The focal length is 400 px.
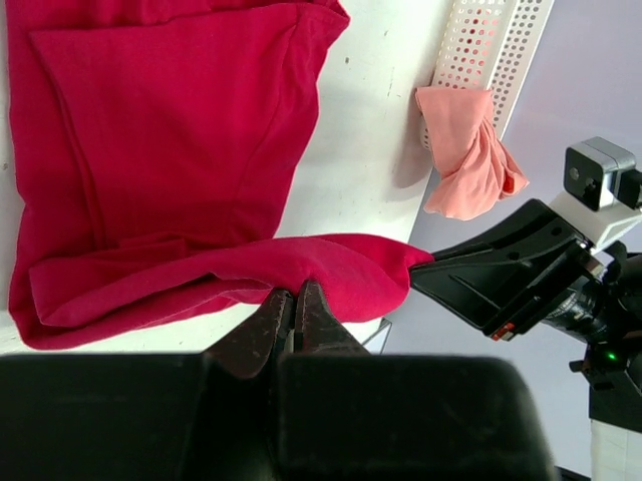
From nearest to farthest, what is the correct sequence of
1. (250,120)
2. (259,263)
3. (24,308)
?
(259,263), (24,308), (250,120)

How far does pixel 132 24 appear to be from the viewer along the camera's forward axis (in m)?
0.194

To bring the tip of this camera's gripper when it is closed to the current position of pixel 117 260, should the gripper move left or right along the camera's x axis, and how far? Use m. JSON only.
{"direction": "left", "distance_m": 0.109}

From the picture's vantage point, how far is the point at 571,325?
1.054 ft

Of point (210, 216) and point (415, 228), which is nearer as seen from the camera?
point (210, 216)

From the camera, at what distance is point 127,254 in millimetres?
232

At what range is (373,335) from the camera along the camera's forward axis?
2.816 ft

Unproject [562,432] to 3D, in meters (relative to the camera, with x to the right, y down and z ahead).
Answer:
(0.480, 0.363, 0.751)

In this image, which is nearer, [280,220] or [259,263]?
[259,263]

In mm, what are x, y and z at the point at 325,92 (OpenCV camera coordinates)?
(11, -142, 367)

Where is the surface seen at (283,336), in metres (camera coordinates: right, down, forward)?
(-0.007, 0.022, 0.093)

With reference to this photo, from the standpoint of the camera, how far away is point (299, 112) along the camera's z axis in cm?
31.8

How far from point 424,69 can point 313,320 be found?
20.43 inches

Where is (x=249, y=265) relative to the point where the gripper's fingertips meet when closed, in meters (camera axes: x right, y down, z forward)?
(-0.019, -0.009, 0.002)

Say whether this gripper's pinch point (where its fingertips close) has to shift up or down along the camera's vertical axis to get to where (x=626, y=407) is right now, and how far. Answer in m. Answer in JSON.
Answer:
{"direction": "down", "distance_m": 0.121}

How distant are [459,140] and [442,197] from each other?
0.079 m

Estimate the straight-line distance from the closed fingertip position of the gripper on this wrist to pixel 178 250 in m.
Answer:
0.138

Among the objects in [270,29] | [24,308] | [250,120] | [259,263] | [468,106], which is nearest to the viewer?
[259,263]

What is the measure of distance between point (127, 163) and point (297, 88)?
145mm

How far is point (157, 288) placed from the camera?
176mm

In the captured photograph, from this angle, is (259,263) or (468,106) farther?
(468,106)

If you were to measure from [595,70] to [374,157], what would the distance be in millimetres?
427

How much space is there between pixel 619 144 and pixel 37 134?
776 millimetres

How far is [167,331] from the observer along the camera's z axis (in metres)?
0.320

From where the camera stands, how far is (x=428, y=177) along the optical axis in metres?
0.738

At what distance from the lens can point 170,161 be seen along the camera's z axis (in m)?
0.244

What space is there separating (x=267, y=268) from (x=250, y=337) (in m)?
0.058
